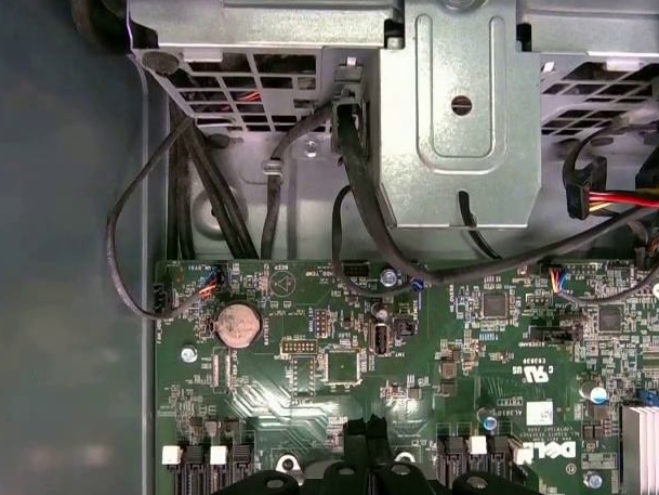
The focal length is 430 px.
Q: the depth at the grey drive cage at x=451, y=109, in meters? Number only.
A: 0.13
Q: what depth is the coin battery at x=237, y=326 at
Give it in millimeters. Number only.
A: 195
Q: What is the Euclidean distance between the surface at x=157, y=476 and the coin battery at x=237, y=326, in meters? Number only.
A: 0.08
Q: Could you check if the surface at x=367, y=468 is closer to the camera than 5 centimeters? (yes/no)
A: No
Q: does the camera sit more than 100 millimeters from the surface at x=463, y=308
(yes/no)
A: Yes
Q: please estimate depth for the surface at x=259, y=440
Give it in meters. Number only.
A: 0.20
